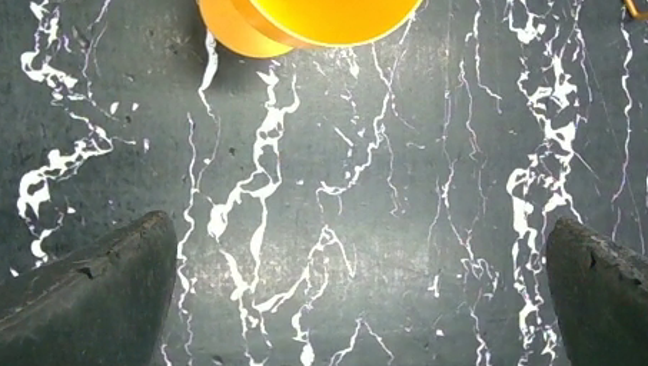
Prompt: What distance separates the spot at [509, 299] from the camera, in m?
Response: 0.459 m

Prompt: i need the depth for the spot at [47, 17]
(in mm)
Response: 357 mm

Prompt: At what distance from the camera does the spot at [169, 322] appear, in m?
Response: 0.396 m

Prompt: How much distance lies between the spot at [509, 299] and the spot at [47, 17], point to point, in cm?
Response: 36.1 cm

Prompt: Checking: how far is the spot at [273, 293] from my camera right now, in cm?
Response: 41.1 cm

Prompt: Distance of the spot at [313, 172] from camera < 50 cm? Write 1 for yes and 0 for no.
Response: 1

